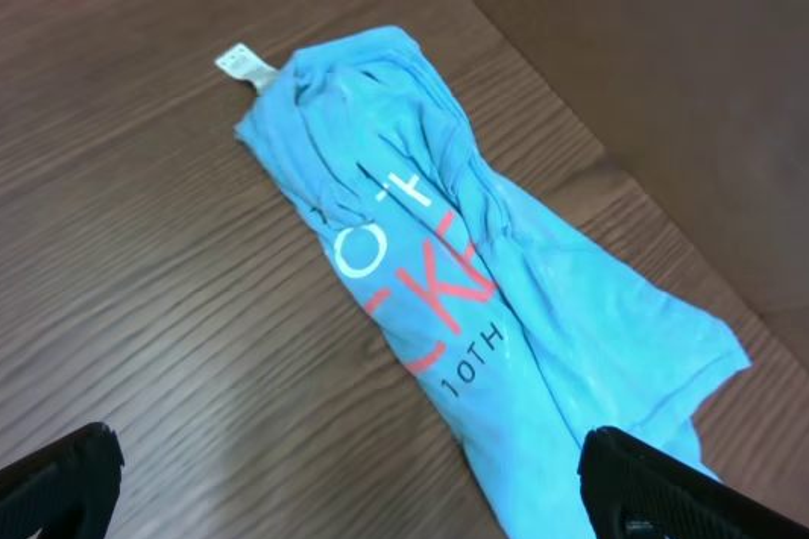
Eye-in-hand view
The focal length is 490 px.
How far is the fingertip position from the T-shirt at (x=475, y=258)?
10.0 in

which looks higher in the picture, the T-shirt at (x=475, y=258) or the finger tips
the T-shirt at (x=475, y=258)

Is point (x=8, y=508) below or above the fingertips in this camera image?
below

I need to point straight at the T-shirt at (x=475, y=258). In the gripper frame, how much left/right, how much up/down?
right 3.3 in, down 2.3 in

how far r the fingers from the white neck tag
12.8 in

